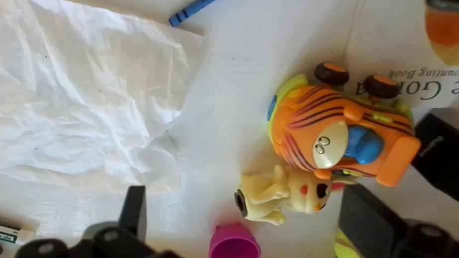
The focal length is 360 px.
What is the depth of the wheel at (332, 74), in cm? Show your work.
Real size ≈ 2.8 cm
Opposite edges: (315, 70), (348, 78)
Apparent size = √((348 - 315)² + (78 - 70)²) = 34 px
Depth = focal length × real size / apparent size = 360 × 2.8 / 34 = 29.6 cm
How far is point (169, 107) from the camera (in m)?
0.330
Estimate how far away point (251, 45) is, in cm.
32.1
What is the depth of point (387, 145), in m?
0.302
